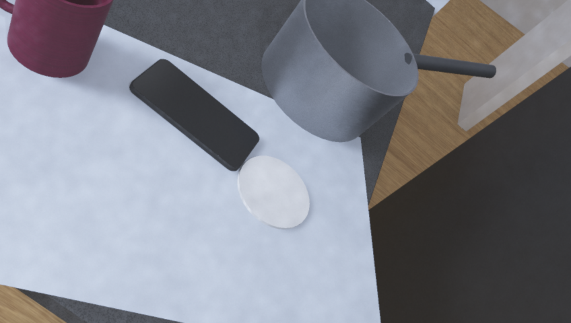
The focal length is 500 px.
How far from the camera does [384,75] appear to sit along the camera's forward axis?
0.790 meters

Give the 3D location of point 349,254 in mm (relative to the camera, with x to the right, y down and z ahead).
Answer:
(80, 116, 625)

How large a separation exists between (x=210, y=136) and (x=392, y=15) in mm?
634

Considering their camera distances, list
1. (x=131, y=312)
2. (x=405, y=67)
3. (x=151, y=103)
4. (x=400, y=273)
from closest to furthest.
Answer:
1. (x=131, y=312)
2. (x=151, y=103)
3. (x=405, y=67)
4. (x=400, y=273)

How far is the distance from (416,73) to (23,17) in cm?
50.3

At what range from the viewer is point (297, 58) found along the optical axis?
65.5cm

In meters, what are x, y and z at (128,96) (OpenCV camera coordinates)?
(-0.178, -0.073, 0.569)

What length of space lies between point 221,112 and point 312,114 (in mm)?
130

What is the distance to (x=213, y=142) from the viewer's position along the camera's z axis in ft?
1.936

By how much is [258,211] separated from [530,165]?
29.37 inches

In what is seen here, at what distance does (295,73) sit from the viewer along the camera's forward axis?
664 mm

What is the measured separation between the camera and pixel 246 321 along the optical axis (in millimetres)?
499

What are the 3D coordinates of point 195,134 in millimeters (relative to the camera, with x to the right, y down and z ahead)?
(-104, -32, 582)

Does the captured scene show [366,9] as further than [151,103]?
Yes

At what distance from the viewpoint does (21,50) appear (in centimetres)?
50.4

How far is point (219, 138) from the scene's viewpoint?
59.9 cm

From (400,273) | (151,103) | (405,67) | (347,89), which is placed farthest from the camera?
(400,273)

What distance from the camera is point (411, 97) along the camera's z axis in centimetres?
262.7

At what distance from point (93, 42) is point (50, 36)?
4.6 cm

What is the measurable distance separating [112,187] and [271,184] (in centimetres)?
19.1

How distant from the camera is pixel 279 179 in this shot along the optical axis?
2.041 feet

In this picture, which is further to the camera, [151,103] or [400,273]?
[400,273]

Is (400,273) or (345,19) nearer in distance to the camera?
(345,19)
